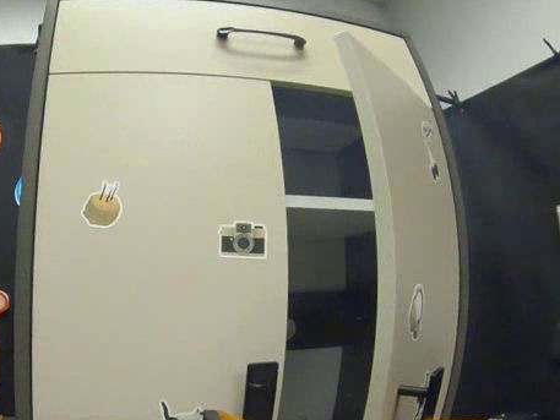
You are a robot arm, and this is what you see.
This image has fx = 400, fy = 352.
Input: Compared with point x=313, y=276, is the shoe cabinet at pixel x=158, y=333 closer to the camera? Return a boolean.
Output: true
Input: What's the distance to point x=114, y=255 from the camera position? (Unit: mm) Tell me briefly.
Output: From the lens, point x=114, y=255 is about 348 mm away.
Input: Depth to point x=135, y=391, please. (Unit: mm) Tell me briefly.
Output: The distance from the camera to point x=135, y=391 is 325 mm.
Input: Check which of point x=195, y=332 and point x=355, y=279 is farther from the camera. Use a full sentence.
Output: Of point x=195, y=332 and point x=355, y=279, the one with the larger depth is point x=355, y=279.
Input: Work out how far point x=213, y=369 is from the camera's viewpoint. (Unit: mm) Tell me briefly.
Output: Looking through the camera, point x=213, y=369 is about 359 mm away.
Input: Measure how far the shoe cabinet at pixel x=158, y=333 and point x=313, y=276 are from each other. (Unit: mm) Use a full sentence.
Output: The vector from the shoe cabinet at pixel x=158, y=333 to point x=313, y=276 has a length of 475 mm.
Input: Determine the distance from point x=135, y=391 to point x=234, y=152. (Unit: mm) Tell me briefly.
Output: The distance from point x=135, y=391 to point x=234, y=152 is 300 mm.
